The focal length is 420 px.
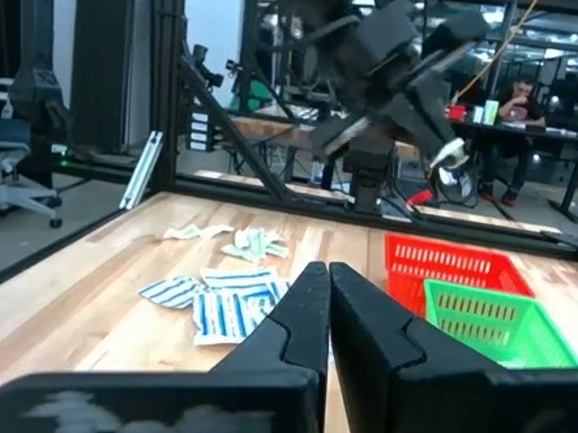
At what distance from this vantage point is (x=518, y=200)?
381.2 cm

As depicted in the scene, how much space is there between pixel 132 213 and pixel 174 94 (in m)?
0.217

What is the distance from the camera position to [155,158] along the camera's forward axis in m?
0.726

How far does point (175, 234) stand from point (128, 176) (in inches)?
9.60

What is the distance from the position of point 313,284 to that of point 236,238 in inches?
20.55

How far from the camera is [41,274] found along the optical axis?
0.460 m

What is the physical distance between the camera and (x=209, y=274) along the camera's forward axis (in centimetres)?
49.4

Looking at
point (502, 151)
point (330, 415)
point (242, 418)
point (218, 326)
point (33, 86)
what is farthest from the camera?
point (502, 151)

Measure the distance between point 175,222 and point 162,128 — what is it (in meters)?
0.194

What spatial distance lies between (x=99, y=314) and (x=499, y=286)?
1.457 feet

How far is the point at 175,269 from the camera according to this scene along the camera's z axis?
1.655ft

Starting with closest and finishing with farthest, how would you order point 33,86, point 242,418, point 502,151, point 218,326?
point 242,418 → point 218,326 → point 33,86 → point 502,151

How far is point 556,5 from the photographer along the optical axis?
353.4 centimetres

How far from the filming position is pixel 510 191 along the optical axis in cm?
357.5

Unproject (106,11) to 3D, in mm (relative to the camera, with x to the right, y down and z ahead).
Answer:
(-1461, -1644, 3391)

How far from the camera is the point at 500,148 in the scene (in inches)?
139.22

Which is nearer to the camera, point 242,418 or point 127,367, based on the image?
point 242,418

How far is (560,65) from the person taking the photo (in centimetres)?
361.6

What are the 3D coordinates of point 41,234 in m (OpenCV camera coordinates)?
(-1.344, 0.095, 2.323)

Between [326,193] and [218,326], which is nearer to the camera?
[218,326]

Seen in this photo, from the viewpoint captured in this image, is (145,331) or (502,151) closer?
(145,331)

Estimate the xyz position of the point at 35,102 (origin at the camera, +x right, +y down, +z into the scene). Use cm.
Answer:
(-43.4, -19.6, 73.0)

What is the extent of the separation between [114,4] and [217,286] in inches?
143.30
